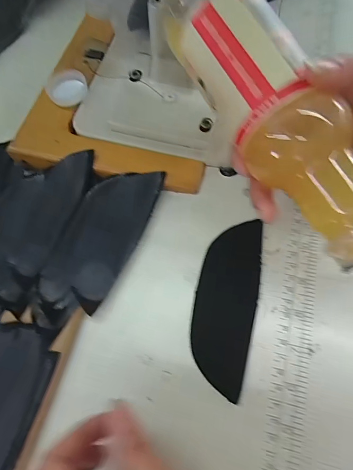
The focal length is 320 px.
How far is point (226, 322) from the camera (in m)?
0.248
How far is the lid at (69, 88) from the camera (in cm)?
33.3
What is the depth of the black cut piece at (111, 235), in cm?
27.8
